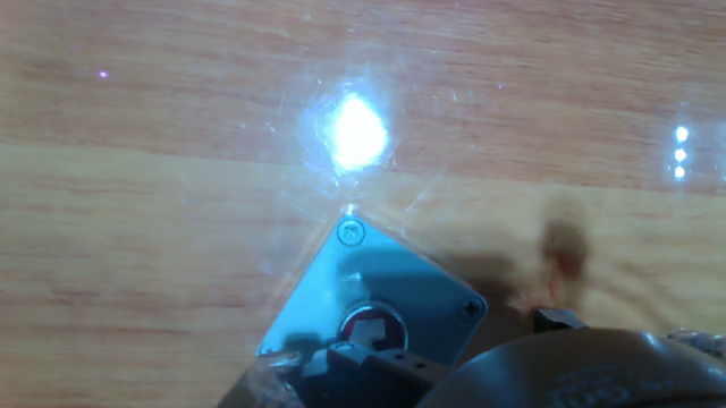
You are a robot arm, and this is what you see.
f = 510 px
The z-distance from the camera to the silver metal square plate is 215 mm.
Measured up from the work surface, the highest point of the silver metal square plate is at 100 mm.
